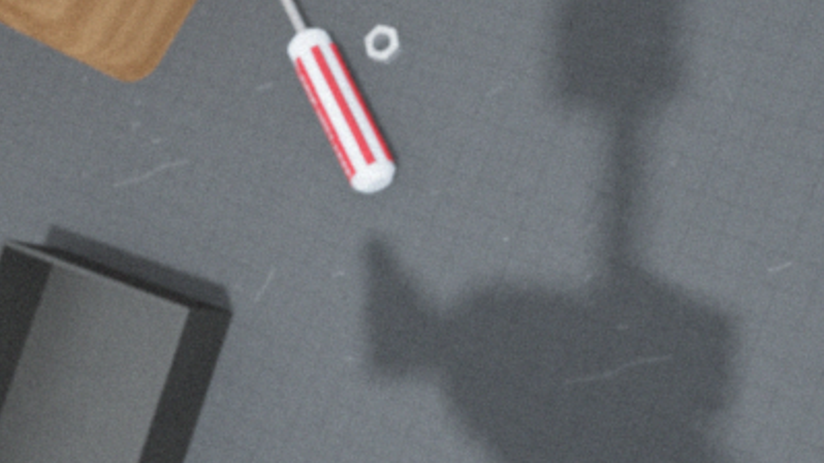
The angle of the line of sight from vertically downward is 20 degrees.
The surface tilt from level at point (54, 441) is 0 degrees.
